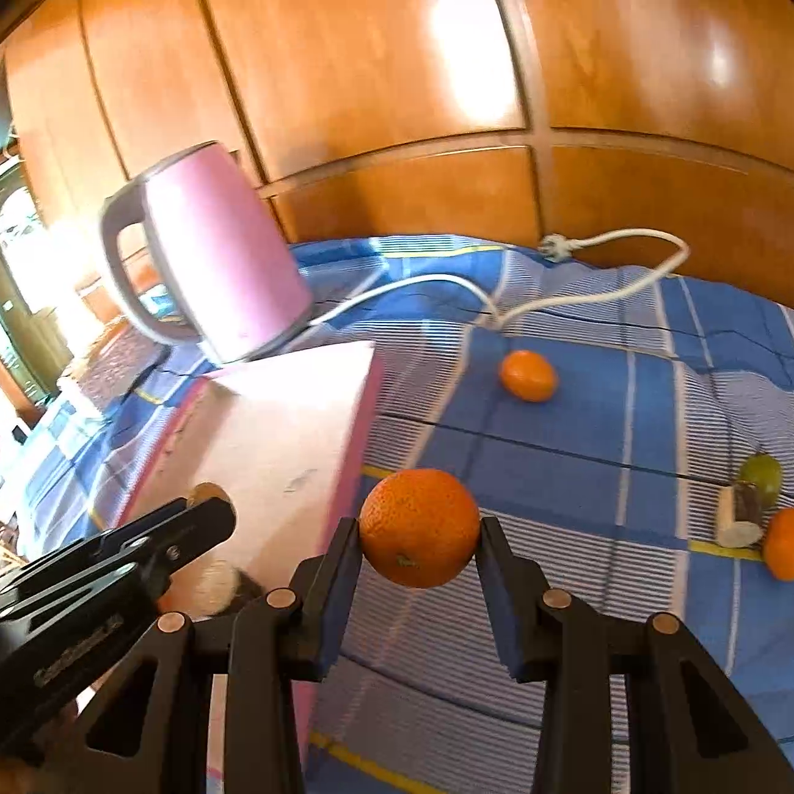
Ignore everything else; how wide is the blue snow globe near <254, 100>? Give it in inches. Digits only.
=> not in view
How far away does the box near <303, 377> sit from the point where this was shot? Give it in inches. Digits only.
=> 12.0
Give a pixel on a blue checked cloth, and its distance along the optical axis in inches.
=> <608, 414>, 8.9 in
